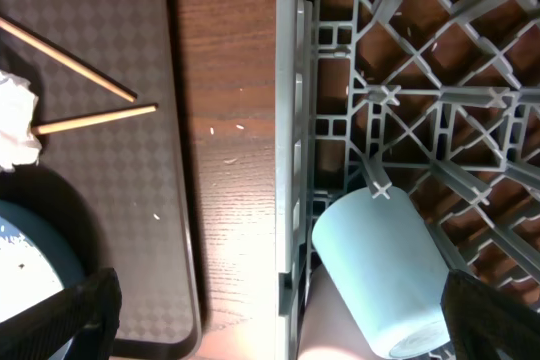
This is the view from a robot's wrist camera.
Does the tissue lie within pixel columns 0 to width / 2?
yes
If the camera pans steadily, which direction, left or right, makes the tissue drop out of view soonest?
right
